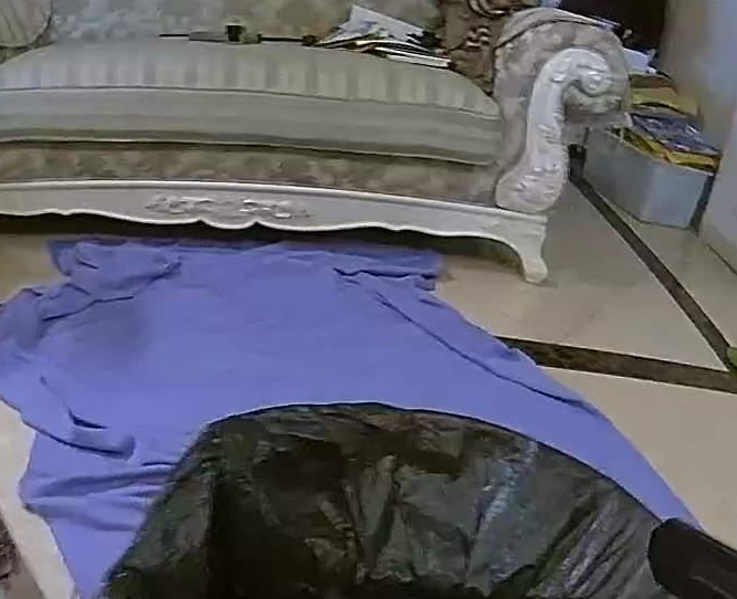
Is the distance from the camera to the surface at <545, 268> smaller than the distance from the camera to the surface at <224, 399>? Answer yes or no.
no
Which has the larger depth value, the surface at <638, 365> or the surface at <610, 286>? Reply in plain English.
Out of the surface at <638, 365> and the surface at <610, 286>, the one further from the camera is the surface at <610, 286>.
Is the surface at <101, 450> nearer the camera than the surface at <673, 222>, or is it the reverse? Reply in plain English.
Comparing the surface at <101, 450> with the surface at <673, 222>, the nearer to the camera is the surface at <101, 450>.
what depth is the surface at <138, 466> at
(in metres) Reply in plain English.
Looking through the camera, the surface at <138, 466> is about 0.99 m away.
